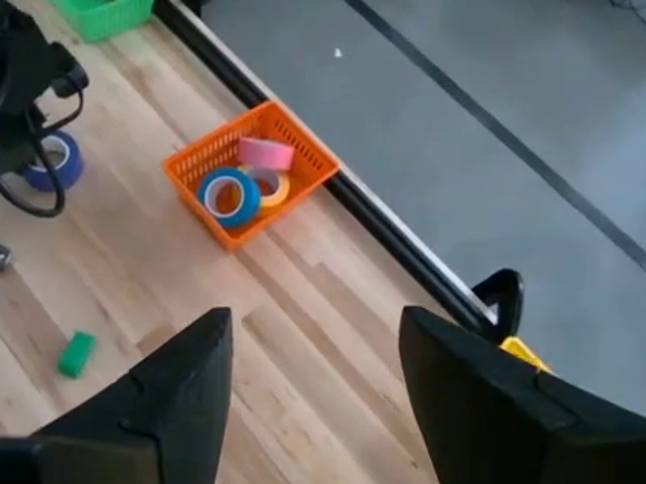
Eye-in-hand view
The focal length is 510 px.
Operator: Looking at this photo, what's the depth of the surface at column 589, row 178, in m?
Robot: I'd say 1.99 m.
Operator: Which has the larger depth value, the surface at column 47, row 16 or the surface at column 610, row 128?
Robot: It's the surface at column 610, row 128.
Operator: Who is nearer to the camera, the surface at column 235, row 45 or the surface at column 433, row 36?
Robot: The surface at column 235, row 45 is nearer.
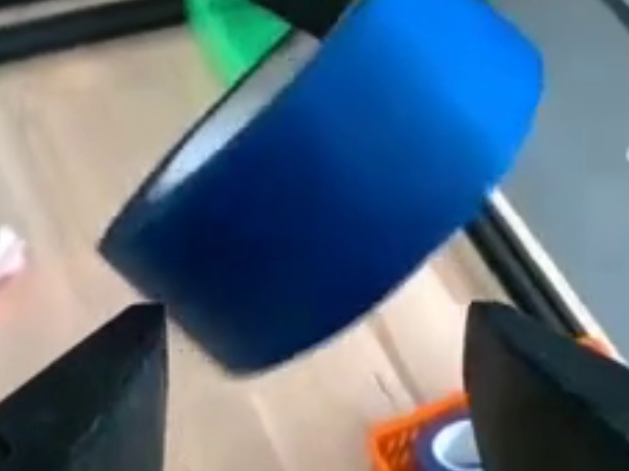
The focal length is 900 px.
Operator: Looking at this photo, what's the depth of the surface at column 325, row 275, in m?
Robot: I'd say 0.10 m.
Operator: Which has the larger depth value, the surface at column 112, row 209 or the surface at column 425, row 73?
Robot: It's the surface at column 112, row 209.
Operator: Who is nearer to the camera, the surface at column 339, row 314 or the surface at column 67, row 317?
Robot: The surface at column 339, row 314 is nearer.
